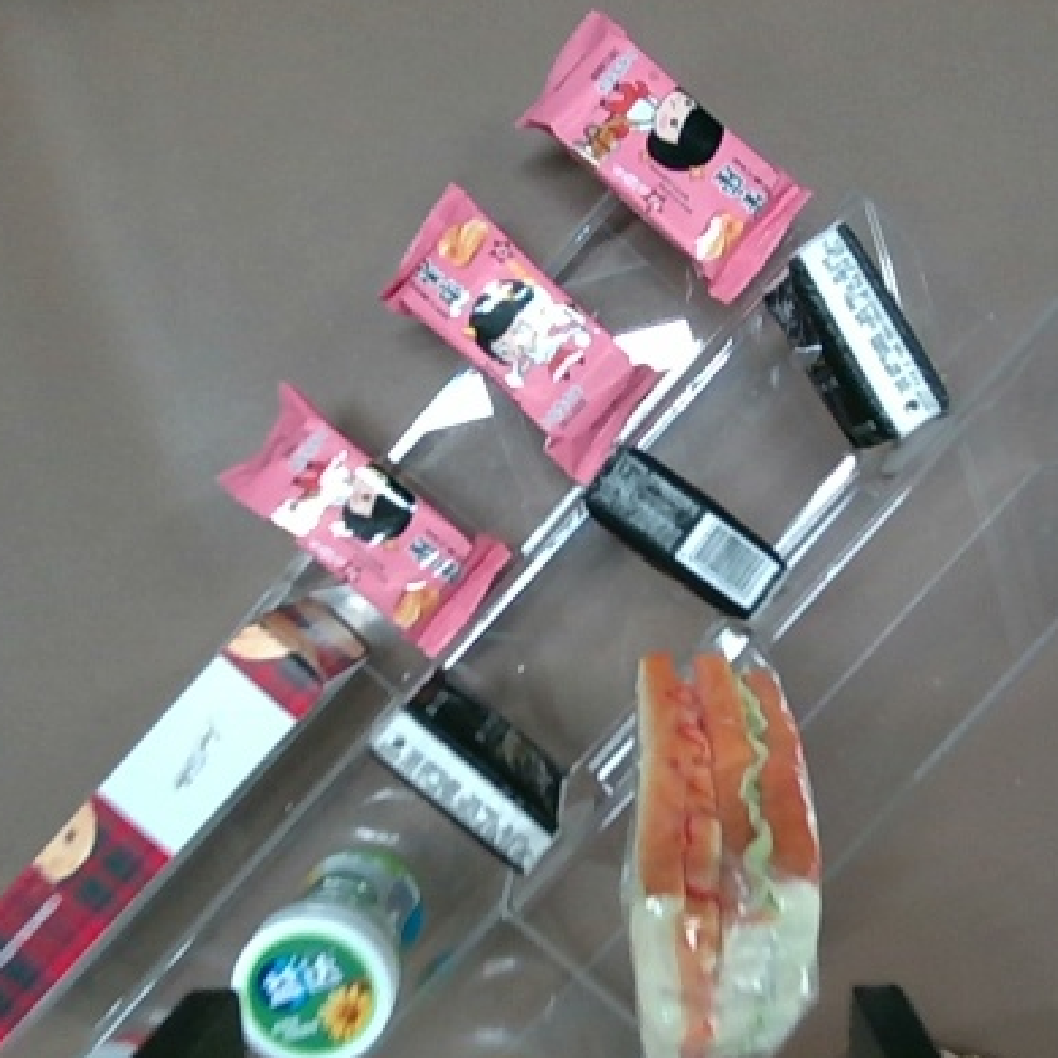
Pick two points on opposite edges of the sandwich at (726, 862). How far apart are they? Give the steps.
Real span ≈ 5.2 cm
Opposite edges: (622, 862), (820, 862)
Span in the image = 820 - 622 = 198 px
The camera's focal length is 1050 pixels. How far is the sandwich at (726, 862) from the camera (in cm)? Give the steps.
Distance from the camera = focal length * real span / span in the image = 1050 * 5.2 / 198 = 27.6 cm
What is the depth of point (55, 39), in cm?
48.2
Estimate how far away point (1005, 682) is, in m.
0.51
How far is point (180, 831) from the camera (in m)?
0.41
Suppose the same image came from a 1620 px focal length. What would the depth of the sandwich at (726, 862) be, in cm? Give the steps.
Distance from the camera = focal length * real span / span in the image = 1620 * 5.2 / 198 = 42.5 cm
